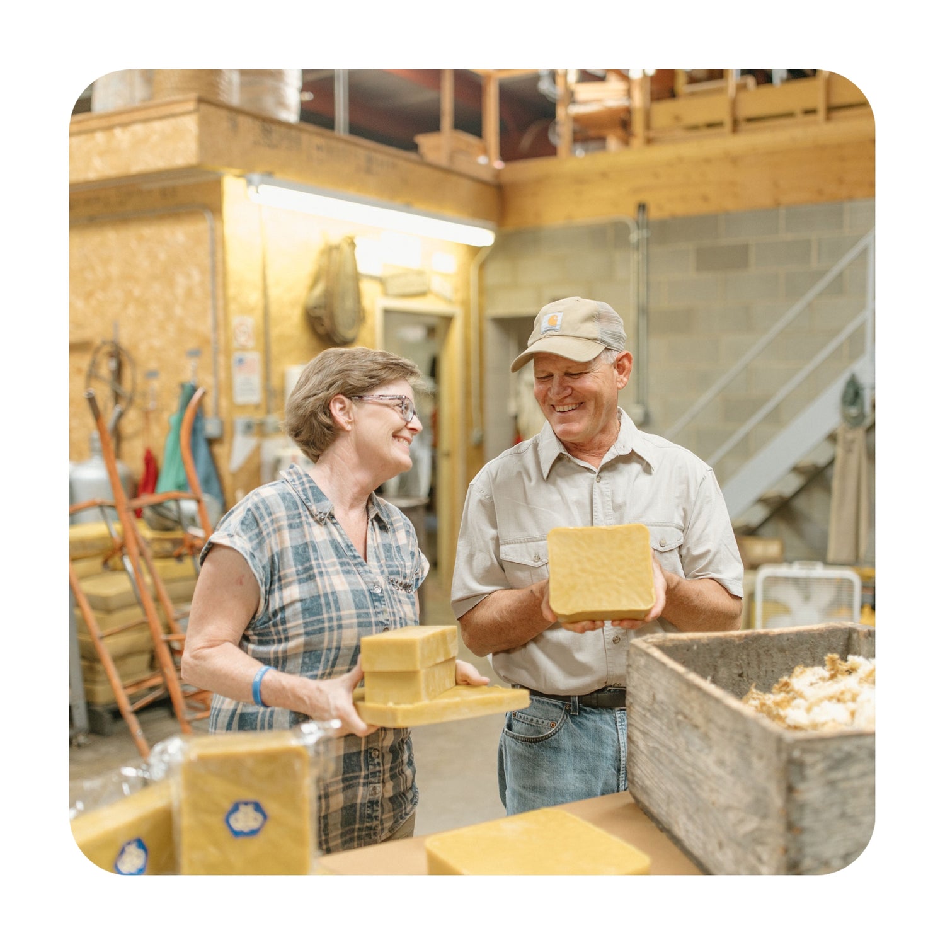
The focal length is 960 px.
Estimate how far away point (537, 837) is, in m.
1.191
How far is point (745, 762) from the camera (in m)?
1.155
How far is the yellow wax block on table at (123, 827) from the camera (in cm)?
117.9
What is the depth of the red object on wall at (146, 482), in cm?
523.0
